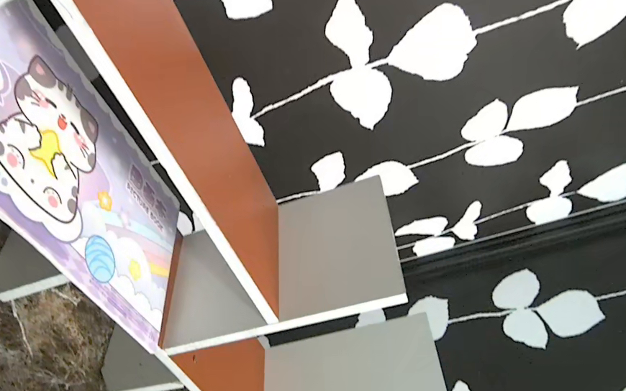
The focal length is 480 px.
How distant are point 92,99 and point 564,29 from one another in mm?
557

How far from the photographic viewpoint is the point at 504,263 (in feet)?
3.173

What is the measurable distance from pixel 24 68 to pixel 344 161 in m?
0.489

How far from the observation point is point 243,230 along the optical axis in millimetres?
409

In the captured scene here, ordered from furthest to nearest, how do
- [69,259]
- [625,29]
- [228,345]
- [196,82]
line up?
[625,29], [228,345], [196,82], [69,259]

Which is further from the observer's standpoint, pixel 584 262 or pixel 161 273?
pixel 584 262

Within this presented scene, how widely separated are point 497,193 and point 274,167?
387mm

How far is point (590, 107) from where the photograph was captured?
0.750 meters

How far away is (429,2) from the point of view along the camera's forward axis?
58.9 centimetres

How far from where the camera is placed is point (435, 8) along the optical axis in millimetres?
596

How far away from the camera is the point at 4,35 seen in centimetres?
35.6

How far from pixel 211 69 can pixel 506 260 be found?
0.661 meters

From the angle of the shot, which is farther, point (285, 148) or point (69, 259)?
point (285, 148)

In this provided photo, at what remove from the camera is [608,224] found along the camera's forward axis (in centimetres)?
93.5

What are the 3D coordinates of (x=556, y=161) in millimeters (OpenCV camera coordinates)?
(373, -48, 827)

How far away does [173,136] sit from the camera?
1.072 ft

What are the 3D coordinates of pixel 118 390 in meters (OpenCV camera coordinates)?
(-0.219, 0.205, 0.508)

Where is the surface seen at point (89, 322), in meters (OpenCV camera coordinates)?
(-0.267, 0.141, 0.539)

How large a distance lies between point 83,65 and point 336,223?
33.4 cm

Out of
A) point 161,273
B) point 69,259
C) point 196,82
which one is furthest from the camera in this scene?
point 161,273

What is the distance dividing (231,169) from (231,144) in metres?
0.029

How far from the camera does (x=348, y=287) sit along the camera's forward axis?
0.434 metres

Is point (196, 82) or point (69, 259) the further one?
point (196, 82)
